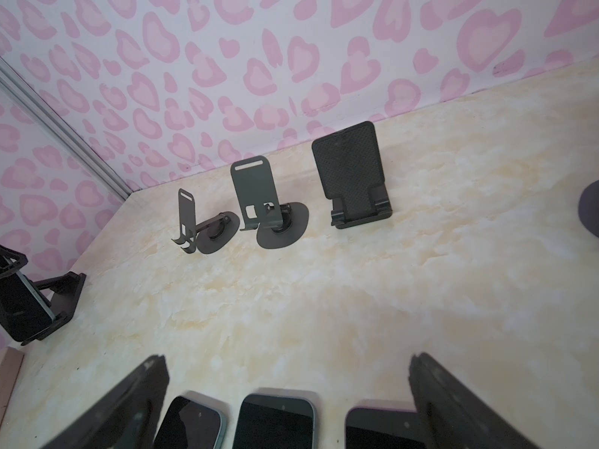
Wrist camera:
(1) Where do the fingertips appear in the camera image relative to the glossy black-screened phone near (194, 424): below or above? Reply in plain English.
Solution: The fingertips appear above the glossy black-screened phone near (194, 424) in the camera image.
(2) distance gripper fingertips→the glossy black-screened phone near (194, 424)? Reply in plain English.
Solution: From the fingertips, the distance to the glossy black-screened phone near (194, 424) comes to 20.2 cm.
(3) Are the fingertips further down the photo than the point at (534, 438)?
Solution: No.
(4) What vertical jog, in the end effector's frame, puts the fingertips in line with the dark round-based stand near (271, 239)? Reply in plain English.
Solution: In the gripper's own frame, the vertical correction needed to align with the dark round-based stand near (271, 239) is 9.1 cm down.
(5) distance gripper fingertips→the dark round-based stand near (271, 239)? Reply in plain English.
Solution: From the fingertips, the distance to the dark round-based stand near (271, 239) comes to 26.7 cm.
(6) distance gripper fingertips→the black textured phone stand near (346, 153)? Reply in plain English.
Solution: From the fingertips, the distance to the black textured phone stand near (346, 153) comes to 23.1 cm.
